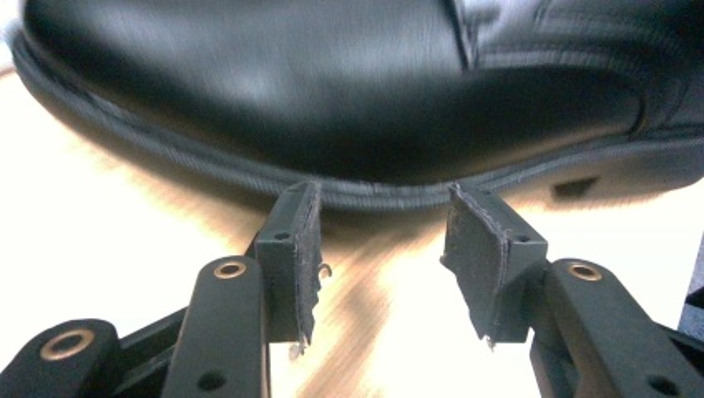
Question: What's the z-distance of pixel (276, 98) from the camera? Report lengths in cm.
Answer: about 11.9 cm

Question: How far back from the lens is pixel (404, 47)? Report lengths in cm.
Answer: about 12.3 cm

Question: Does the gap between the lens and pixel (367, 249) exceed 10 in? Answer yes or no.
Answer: no

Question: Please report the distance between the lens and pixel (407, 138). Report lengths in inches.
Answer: about 4.9 in

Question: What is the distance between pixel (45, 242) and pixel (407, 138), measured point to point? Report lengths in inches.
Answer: about 5.4 in

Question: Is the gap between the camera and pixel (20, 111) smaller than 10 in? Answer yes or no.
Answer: yes

